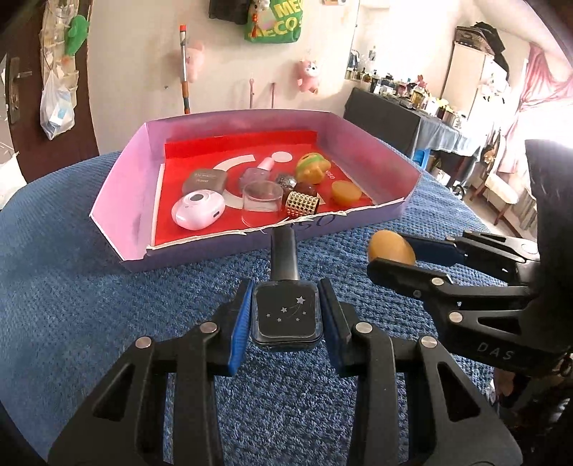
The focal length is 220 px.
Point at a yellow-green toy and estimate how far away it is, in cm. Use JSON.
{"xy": [312, 167], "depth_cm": 25.7}
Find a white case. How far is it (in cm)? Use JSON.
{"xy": [198, 210], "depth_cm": 18.7}
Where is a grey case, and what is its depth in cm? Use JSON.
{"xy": [205, 180], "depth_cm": 23.3}
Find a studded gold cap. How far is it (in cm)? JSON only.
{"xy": [303, 204], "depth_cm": 21.4}
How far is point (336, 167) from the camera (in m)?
0.320
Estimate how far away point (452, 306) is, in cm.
7.8
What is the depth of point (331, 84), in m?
1.309
